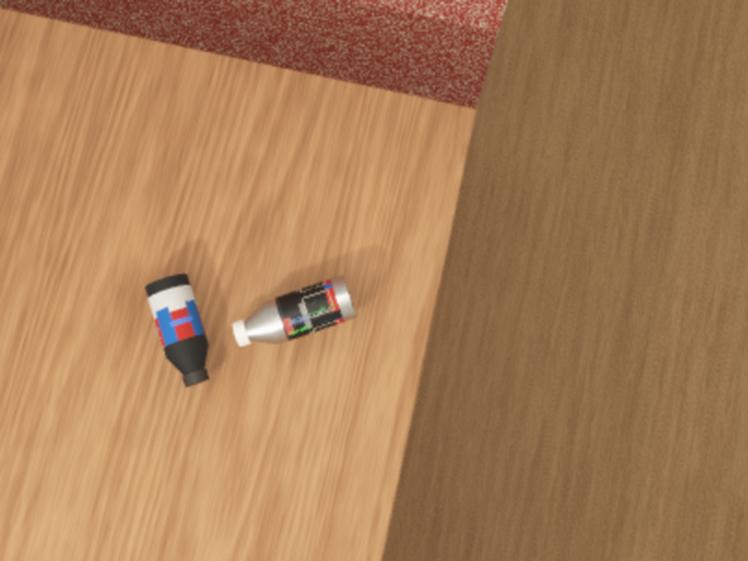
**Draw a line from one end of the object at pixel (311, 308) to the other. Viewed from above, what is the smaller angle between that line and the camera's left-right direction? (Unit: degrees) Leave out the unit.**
19

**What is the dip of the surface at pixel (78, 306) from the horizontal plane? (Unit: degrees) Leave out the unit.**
0

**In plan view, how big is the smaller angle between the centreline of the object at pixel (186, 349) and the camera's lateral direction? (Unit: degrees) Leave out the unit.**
71

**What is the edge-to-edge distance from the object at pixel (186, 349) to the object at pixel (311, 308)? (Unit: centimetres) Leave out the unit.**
3.6

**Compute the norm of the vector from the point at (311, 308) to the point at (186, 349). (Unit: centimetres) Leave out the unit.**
15.5

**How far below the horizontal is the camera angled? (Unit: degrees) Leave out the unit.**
84

